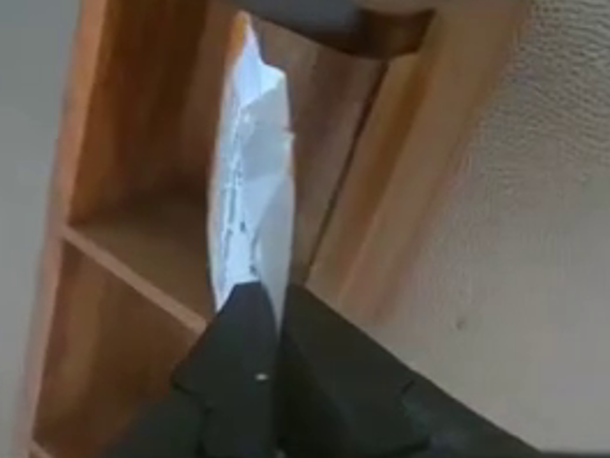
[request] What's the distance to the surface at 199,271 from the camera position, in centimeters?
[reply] roughly 17.9 cm
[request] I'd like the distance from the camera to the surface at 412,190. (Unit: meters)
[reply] roughly 0.158 m
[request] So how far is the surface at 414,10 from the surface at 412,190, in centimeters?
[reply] roughly 5.1 cm
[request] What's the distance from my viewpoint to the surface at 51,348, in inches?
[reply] roughly 7.8 in
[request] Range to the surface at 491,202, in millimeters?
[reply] roughly 178 mm
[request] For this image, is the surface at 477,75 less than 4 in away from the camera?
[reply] no
